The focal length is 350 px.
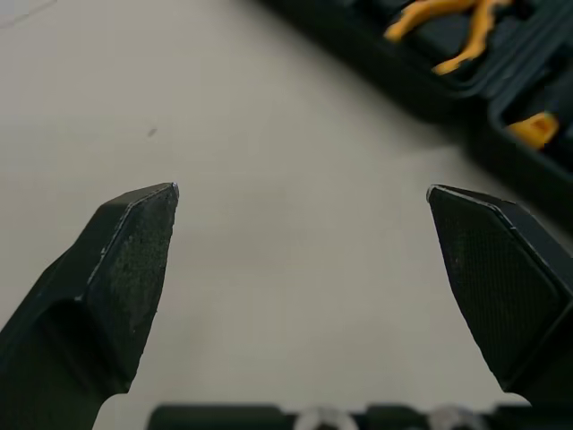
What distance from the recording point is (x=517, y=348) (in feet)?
0.21

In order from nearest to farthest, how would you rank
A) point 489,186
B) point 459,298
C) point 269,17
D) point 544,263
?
point 544,263
point 459,298
point 489,186
point 269,17

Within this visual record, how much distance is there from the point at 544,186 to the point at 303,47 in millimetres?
156

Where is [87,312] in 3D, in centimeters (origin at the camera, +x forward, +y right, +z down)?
(5.5, -3.2, 1.6)

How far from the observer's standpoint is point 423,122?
0.648 feet

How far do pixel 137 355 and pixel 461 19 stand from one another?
0.26 metres

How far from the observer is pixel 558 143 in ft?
0.57

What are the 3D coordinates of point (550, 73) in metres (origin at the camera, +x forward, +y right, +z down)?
(0.200, 0.153, -0.081)

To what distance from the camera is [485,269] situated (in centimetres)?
7.2

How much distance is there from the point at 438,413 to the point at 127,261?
0.06 metres

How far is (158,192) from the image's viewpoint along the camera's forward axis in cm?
8.2

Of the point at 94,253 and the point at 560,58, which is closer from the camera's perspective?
the point at 94,253

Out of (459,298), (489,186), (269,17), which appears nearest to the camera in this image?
(459,298)

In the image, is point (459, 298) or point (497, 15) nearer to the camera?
point (459, 298)

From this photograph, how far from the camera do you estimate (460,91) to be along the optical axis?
18.8cm

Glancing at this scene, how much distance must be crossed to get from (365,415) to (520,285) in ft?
0.12

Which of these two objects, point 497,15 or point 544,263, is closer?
point 544,263

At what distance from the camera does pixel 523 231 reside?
6.5cm

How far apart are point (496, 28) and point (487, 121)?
3.02 inches

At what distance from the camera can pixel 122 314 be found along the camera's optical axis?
6.4cm

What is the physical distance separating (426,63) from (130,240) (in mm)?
193

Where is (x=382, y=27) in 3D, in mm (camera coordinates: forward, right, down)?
(211, 58, -113)

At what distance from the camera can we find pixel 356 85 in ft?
0.68
